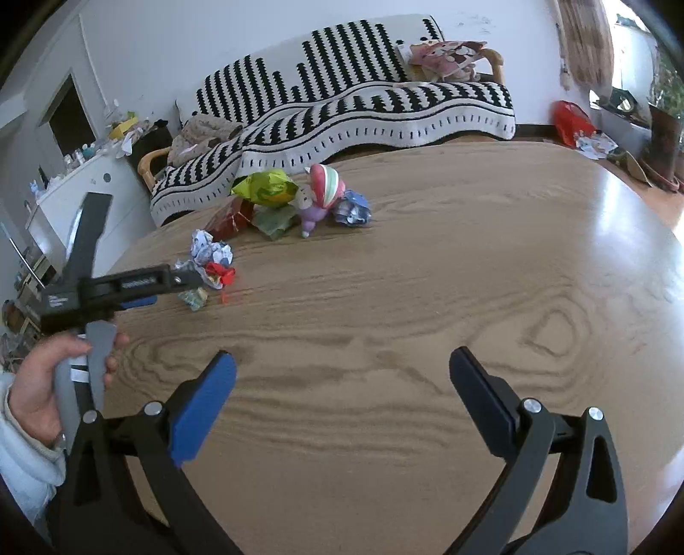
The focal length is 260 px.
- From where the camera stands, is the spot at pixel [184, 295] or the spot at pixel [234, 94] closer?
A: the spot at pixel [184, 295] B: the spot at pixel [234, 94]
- A: the spot at pixel [184, 295]
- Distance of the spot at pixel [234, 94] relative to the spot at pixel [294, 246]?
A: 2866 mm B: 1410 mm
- B: 1410 mm
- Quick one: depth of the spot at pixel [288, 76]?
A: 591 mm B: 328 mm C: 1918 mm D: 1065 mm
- D: 1065 mm
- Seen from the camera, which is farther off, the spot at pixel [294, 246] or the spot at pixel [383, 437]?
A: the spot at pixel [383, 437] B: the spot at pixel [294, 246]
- B: the spot at pixel [294, 246]
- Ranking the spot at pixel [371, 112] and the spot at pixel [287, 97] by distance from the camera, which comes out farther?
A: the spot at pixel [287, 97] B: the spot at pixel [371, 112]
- A: the spot at pixel [287, 97]
